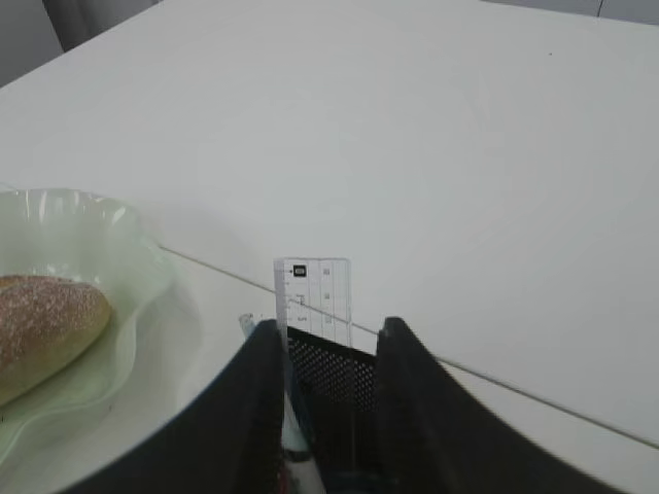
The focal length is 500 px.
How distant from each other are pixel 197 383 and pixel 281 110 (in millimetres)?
314

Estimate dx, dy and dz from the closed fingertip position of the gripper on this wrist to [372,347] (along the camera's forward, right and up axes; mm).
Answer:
(198, 27, -51)

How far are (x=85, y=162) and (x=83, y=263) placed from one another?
0.157m

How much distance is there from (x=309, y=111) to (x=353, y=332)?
0.278 meters

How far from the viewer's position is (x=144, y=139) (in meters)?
0.503

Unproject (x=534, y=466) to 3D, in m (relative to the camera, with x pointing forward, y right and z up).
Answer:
(0.064, 0.026, -0.030)

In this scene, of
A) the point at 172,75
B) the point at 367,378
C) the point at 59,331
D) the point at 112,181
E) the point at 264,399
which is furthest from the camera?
the point at 172,75

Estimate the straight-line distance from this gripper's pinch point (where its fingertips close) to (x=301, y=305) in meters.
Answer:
0.072

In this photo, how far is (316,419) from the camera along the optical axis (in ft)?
0.652

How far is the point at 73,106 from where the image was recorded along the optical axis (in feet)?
1.826

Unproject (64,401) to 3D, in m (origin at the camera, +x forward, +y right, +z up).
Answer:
(0.298, -0.156, -0.102)

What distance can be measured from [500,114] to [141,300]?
378 mm

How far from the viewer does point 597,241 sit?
14.72 inches

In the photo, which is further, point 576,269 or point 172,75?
point 172,75

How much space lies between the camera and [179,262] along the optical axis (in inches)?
14.95

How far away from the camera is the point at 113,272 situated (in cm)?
34.7

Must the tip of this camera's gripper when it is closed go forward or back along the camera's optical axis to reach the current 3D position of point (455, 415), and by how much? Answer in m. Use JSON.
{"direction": "back", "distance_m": 0.043}

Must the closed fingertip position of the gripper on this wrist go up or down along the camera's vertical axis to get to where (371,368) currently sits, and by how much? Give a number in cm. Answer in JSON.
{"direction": "down", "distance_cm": 3.0}

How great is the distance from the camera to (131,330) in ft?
0.882

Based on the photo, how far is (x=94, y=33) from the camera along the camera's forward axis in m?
1.325

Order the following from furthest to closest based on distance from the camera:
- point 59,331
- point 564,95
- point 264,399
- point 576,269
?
1. point 564,95
2. point 576,269
3. point 59,331
4. point 264,399

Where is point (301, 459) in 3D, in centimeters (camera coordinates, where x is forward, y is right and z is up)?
(18.4, -1.1, -8.4)

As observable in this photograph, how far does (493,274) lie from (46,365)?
0.939 ft

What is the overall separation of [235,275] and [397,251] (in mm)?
121

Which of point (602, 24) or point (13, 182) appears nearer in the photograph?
point (13, 182)

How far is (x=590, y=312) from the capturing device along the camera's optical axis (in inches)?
12.97

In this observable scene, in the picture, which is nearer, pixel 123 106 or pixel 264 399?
pixel 264 399
